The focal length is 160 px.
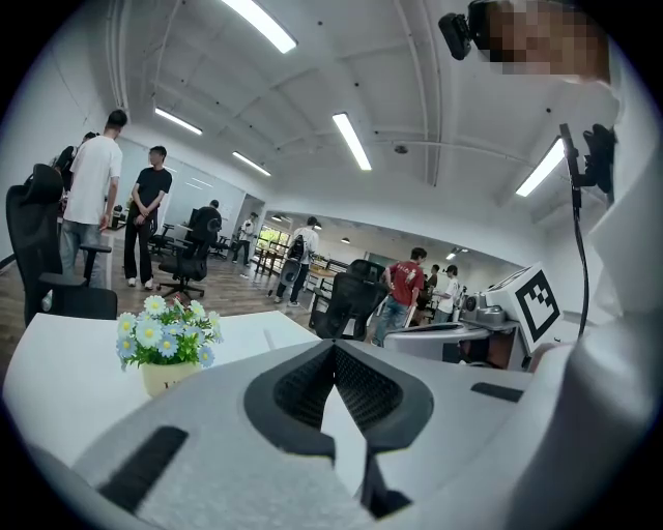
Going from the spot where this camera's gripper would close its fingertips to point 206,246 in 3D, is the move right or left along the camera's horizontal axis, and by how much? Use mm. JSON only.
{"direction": "left", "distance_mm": 1577}

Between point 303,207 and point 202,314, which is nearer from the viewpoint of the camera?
point 202,314

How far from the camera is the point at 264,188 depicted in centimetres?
531.4

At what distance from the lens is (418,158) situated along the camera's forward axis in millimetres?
2709

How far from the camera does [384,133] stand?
2.417m

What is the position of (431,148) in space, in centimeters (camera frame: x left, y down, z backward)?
(-177.8, -208.6, -214.2)

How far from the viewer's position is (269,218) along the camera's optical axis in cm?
554.8

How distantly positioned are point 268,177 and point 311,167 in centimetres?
188.4

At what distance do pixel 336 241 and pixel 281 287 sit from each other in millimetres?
3133

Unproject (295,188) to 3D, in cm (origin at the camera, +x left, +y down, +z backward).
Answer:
(122.3, -254.9, -488.5)

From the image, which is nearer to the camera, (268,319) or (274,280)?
(268,319)

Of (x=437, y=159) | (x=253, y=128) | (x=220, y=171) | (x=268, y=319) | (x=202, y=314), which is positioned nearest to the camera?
(x=202, y=314)

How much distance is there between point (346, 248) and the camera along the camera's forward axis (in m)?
5.192

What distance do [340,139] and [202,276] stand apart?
3858mm

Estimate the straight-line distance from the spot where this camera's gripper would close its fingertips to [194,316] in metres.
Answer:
0.271

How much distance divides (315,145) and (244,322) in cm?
446.9

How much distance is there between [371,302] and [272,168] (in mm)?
6096

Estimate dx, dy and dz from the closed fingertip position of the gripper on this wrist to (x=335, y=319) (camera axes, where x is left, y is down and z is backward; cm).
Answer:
(-1.8, 43.4, -123.2)

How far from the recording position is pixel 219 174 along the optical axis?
3816mm

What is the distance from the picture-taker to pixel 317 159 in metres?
4.117

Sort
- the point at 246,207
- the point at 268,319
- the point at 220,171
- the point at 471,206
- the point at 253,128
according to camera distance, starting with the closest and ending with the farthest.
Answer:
the point at 268,319 < the point at 471,206 < the point at 253,128 < the point at 220,171 < the point at 246,207

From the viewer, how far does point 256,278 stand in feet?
12.066

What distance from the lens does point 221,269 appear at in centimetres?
334.8

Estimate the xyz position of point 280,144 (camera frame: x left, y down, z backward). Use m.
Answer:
(1.509, -3.504, -3.770)

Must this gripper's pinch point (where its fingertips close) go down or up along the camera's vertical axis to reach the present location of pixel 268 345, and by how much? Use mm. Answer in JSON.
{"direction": "down", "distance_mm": 213}

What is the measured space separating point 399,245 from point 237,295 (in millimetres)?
4350

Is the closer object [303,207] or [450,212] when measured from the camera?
[450,212]
